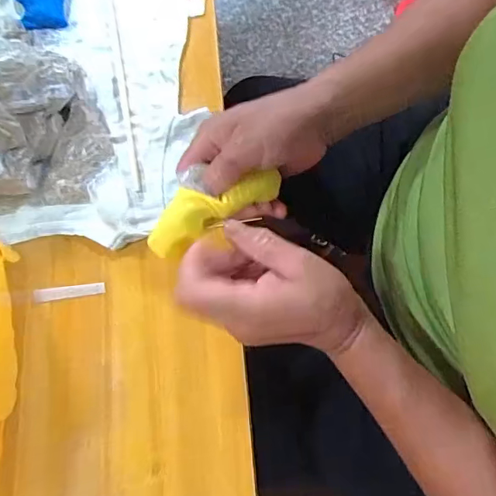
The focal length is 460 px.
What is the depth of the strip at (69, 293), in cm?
39.2
